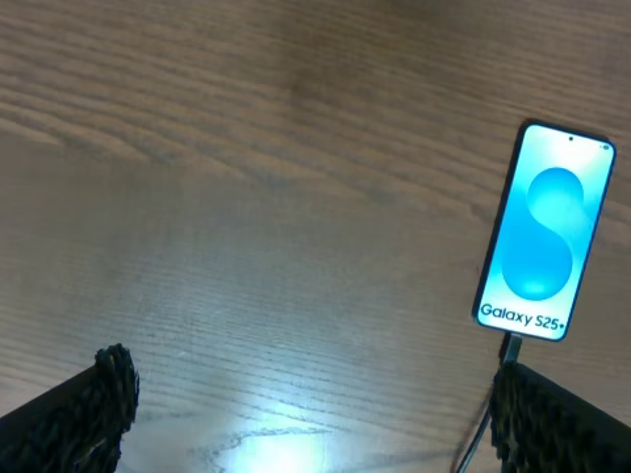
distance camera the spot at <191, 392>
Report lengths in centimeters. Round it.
Roughly 32 centimeters.
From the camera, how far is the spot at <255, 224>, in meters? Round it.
Around 0.31 meters.
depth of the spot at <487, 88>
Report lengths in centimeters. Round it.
That's 32 centimeters.
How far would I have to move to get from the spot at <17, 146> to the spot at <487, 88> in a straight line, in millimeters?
Straight line: 341 millimeters.
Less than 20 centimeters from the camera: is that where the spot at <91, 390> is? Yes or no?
yes
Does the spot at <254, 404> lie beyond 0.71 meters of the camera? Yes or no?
no
